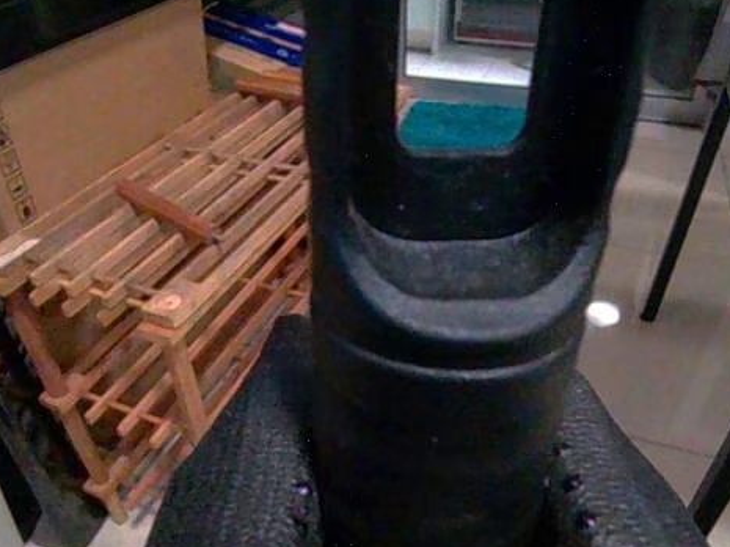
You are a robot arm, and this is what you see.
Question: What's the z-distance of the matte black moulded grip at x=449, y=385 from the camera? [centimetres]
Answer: The depth is 5.4 centimetres.

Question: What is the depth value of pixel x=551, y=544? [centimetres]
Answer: Looks like 6.1 centimetres.

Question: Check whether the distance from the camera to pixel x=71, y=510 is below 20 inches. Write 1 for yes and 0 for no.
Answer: 0

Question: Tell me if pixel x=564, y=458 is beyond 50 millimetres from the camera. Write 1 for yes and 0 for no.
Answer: 1

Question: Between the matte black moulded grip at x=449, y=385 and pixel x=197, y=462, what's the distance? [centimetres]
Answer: Just about 2.7 centimetres.

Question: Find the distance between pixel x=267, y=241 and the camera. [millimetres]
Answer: About 692 millimetres from the camera.

